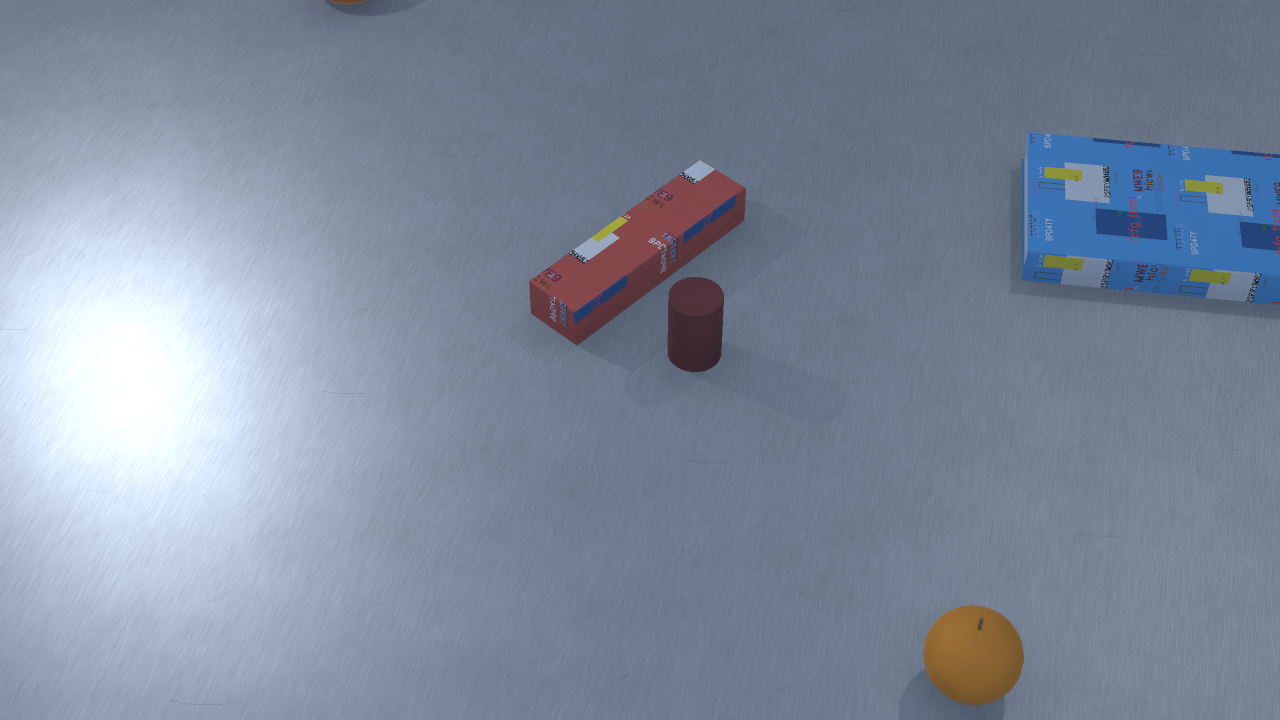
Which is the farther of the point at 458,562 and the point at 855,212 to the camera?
the point at 855,212

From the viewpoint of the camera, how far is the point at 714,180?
143.1cm

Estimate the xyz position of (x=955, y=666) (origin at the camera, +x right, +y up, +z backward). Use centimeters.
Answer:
(18.9, -18.3, -111.8)

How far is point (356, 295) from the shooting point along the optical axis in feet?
4.58

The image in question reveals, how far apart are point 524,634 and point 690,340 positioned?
254 mm

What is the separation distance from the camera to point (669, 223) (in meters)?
1.40

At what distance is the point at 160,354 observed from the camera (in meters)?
1.35

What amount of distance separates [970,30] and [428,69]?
0.47 m

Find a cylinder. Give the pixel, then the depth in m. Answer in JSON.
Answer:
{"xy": [695, 324], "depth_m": 1.306}

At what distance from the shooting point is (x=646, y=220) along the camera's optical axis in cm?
140.0

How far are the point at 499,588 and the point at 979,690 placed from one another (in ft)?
1.03

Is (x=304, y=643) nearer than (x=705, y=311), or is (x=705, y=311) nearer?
(x=304, y=643)

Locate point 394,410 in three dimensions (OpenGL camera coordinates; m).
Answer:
(-0.173, -0.036, -1.317)

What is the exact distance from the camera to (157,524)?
124.8 cm

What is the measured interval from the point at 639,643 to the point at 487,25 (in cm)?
65.5

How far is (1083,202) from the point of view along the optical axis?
1.42m

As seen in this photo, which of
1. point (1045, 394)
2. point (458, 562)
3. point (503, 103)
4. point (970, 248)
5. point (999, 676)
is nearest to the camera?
point (999, 676)

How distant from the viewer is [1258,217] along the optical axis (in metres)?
1.41
